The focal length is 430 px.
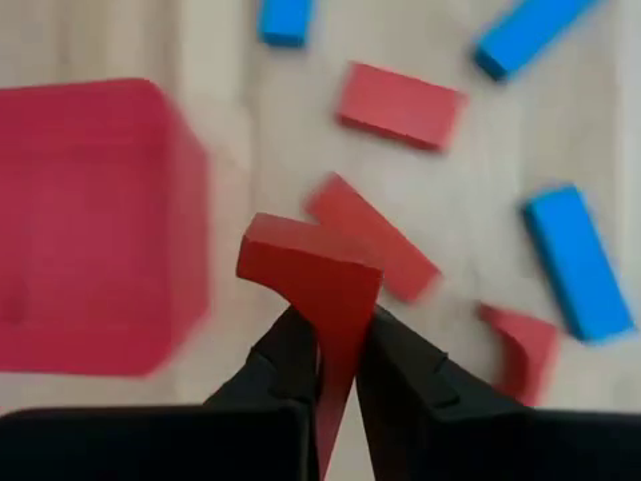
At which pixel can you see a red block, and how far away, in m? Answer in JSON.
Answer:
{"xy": [313, 273], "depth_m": 0.087}

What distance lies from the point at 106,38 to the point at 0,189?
111 mm

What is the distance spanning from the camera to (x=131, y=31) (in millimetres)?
247

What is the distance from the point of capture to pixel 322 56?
0.238 metres

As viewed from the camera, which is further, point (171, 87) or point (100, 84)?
point (171, 87)

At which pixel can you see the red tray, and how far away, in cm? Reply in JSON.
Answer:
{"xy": [19, 229], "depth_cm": 25.0}

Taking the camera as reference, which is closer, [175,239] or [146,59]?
[175,239]

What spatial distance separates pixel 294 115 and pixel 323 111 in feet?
0.054

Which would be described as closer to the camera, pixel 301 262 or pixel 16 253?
pixel 301 262

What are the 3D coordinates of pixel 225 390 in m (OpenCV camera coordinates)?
(-0.014, 0.021, 0.060)

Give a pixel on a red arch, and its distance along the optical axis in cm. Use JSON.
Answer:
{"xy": [518, 350], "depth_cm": 21.0}

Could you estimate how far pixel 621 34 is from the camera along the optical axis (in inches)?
8.92

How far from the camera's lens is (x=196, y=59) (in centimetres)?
24.4

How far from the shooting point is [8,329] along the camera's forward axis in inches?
9.62

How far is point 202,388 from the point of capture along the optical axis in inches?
9.52

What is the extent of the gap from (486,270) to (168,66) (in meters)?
0.210

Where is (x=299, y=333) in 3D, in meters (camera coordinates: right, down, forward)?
(-0.004, 0.018, 0.083)

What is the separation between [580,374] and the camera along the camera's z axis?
0.226 meters

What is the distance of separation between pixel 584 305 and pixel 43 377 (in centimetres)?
30.0

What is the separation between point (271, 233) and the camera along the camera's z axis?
9.5 centimetres
